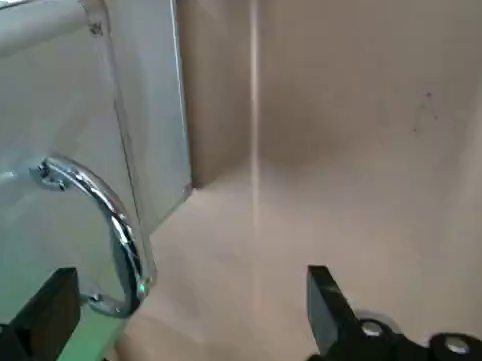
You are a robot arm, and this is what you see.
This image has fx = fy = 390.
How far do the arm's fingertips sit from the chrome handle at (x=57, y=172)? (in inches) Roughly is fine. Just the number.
4
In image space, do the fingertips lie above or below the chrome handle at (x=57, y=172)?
below
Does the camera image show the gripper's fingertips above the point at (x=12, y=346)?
yes
